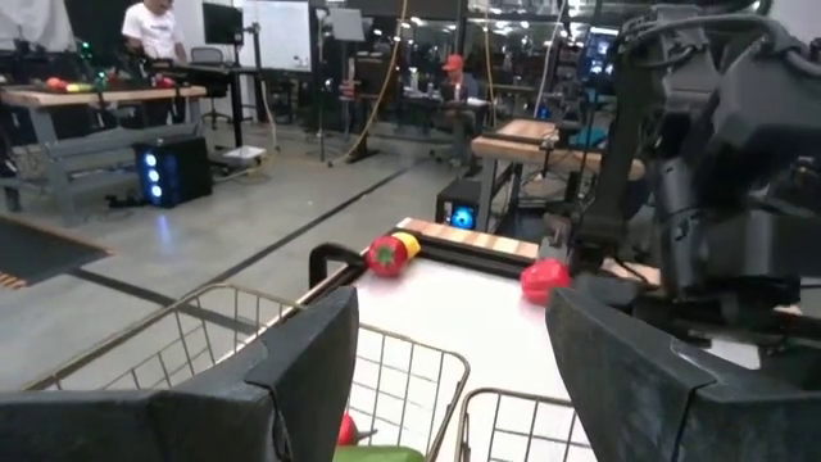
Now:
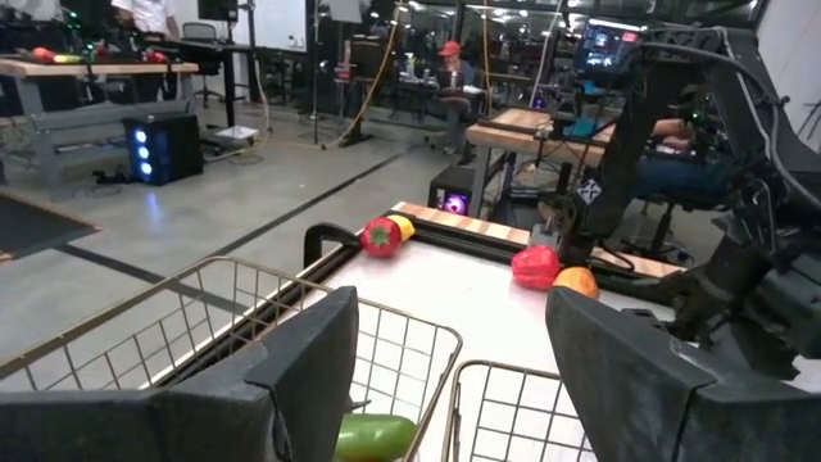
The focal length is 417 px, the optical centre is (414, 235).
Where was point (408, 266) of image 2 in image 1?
[414, 284]
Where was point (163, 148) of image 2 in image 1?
[172, 170]
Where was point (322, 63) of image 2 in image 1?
[327, 81]
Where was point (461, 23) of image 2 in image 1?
[463, 37]
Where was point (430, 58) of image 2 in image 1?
[433, 72]
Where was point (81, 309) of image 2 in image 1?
[93, 334]
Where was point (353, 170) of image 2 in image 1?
[360, 185]
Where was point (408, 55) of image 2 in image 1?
[412, 70]
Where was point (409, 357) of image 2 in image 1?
[415, 384]
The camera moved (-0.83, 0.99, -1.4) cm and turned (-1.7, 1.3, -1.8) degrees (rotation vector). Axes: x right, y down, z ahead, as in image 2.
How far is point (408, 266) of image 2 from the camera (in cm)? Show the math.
Same point in image 1: (414, 284)
Lens distortion: small
Without the rotation = (414, 284) rotated by (1.7, -1.3, 1.8) degrees = (403, 271)
Shift in x = 403 - 408 = -5 px, too small to triangulate
Depth by eye ≈ 73.8 cm
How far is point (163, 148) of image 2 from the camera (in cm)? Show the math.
Same point in image 1: (172, 170)
Lens distortion: small
Without the rotation = (172, 170) rotated by (1.7, -1.3, 1.8) degrees = (160, 148)
Shift in x = 160 - 163 = -3 px, too small to triangulate
Depth by eye ≈ 323.0 cm
